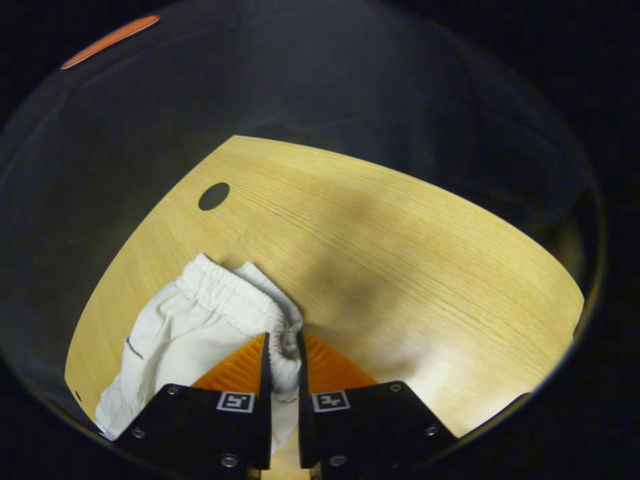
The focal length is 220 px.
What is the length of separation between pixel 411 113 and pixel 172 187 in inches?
24.72

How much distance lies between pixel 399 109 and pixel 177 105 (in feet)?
1.703

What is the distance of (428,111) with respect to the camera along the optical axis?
1.371ft

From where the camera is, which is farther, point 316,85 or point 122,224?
point 316,85

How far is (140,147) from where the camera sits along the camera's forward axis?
24.0 centimetres

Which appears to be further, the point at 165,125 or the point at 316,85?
the point at 316,85

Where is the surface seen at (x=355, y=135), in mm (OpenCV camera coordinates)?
(105, -310, 500)

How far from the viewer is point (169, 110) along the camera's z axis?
237 mm

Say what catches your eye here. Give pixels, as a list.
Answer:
- gathered elastic waistband (235, 297)

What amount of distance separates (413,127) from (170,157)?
23.76 inches

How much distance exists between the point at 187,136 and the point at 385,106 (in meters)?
0.479

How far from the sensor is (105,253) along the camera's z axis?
281 millimetres

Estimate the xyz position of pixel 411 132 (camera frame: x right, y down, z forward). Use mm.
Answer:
(274, -338, 493)

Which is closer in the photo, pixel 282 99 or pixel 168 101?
pixel 168 101

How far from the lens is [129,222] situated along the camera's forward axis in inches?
12.15

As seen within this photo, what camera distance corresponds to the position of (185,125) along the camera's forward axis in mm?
289

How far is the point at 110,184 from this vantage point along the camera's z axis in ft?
0.746

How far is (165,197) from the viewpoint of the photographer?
349 mm
